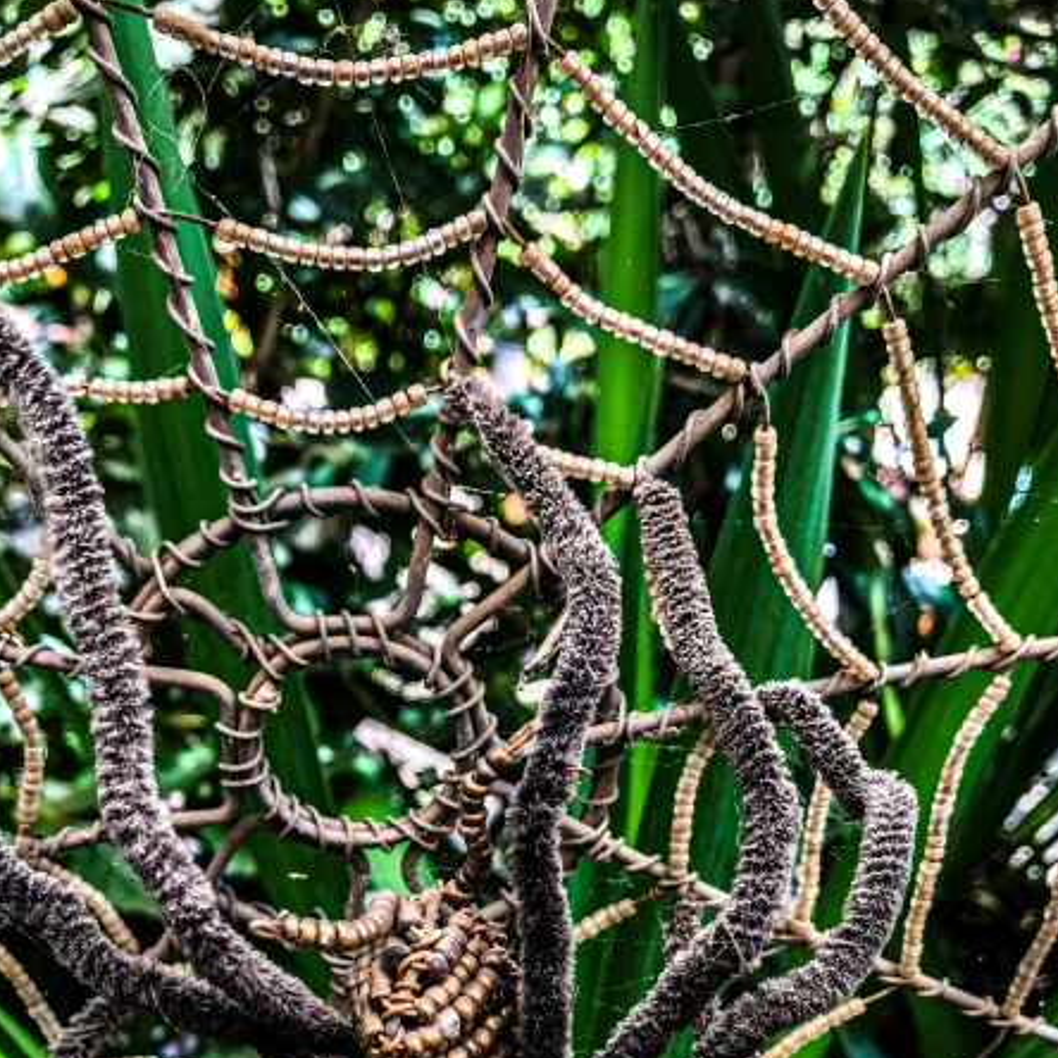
Figure out the depth difference between the hanging strand of beads located at column 937, row 487 and the closer spider leg located at column 113, row 663
Measure in inches.
Answer:
3.4 inches.
Find the distance between the hanging strand of beads located at column 937, row 487 and the spot at pixel column 780, row 649. Measure in inches.
Answer:
6.3 inches.
If you measured straight from the beaded spider sculpture located at column 425, row 1006 to the bead chain located at column 337, row 67 with a ruler, what would you get? Measure in inches.
Answer:
7.9 inches.
What's the distance from my viewpoint to the beaded spider sculpture located at column 425, row 1006? Measure in inches.
Answer:
16.7 inches.
Less than 20 inches between the lens and the spot at pixel column 780, row 649? Yes or no?
Answer:
No.
Depth to the bead chain located at column 337, row 67, please. Measure in inches.
Answer:
17.2 inches.
How far does the spot at pixel column 775, row 816 lie from the point of view of this shot? Measure in inches.
Answer:
16.3 inches.
Could you check if the spot at pixel column 177, row 480 is closer to the camera than 15 inches? Yes or no?
Answer:
No.
